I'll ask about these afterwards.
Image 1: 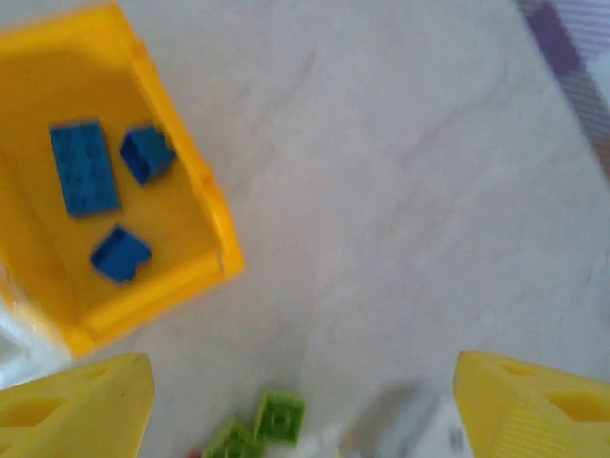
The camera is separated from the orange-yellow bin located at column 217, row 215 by 22 centimeters.
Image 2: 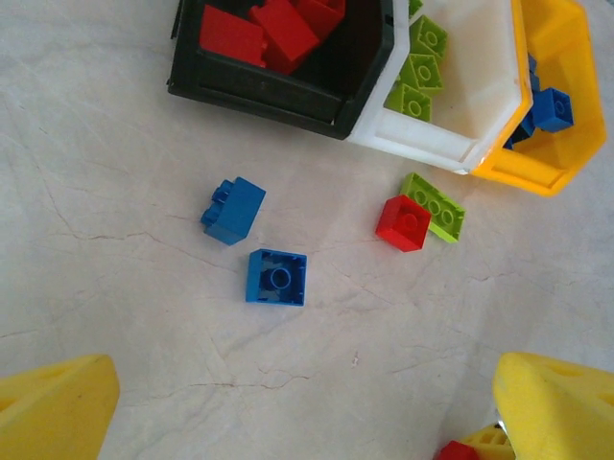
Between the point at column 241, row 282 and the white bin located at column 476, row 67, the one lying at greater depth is the white bin located at column 476, row 67.
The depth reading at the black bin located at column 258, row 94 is 23 centimeters.
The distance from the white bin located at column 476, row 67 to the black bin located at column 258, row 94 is 20 centimeters.
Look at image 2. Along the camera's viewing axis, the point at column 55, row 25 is 21 centimeters out.
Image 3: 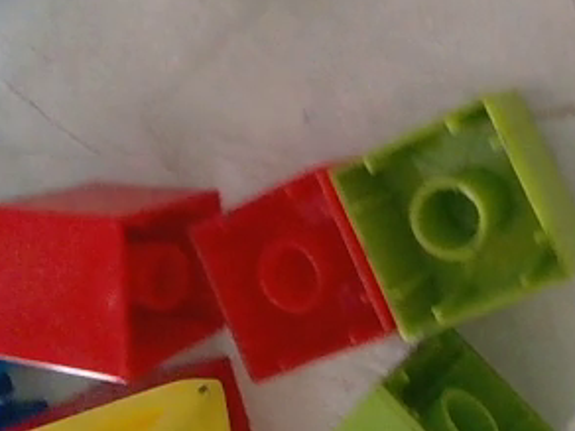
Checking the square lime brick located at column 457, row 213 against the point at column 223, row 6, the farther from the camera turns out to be the point at column 223, row 6.
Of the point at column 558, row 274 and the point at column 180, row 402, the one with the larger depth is the point at column 558, row 274.
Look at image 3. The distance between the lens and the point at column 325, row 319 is 14 centimeters.
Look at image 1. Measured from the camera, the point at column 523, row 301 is 35 centimeters away.
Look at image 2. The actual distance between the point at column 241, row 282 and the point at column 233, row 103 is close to 11 centimeters.
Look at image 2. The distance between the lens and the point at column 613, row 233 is 46 centimeters.
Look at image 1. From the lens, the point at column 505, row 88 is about 38 centimeters away.
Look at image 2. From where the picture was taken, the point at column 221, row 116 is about 25 centimeters away.
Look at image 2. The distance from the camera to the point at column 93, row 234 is 20 centimeters.
